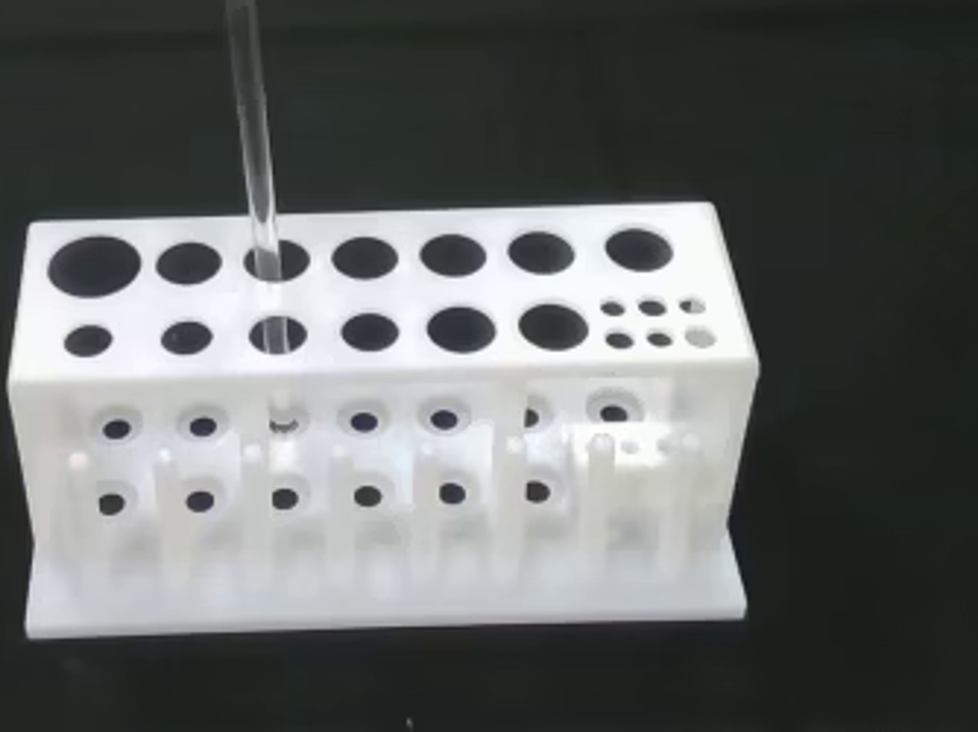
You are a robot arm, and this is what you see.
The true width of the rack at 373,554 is 0.132 m.
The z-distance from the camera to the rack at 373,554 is 0.586 m.
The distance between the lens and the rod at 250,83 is 0.508 m.
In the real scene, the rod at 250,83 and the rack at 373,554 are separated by 0.176 m, point to point.
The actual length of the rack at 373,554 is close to 0.225 m.
